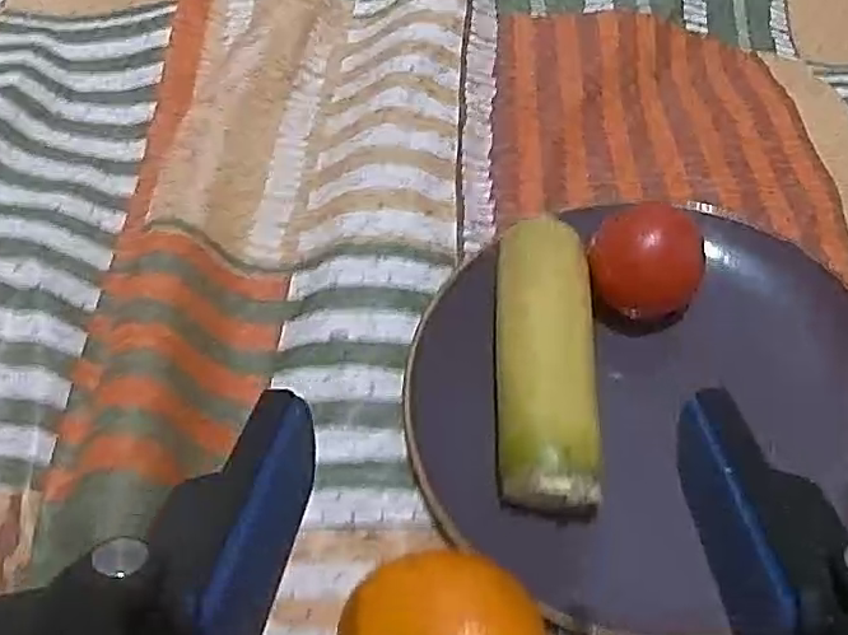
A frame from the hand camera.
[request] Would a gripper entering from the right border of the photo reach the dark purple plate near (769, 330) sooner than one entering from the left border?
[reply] Yes.
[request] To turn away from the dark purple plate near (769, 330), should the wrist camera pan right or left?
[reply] Left.
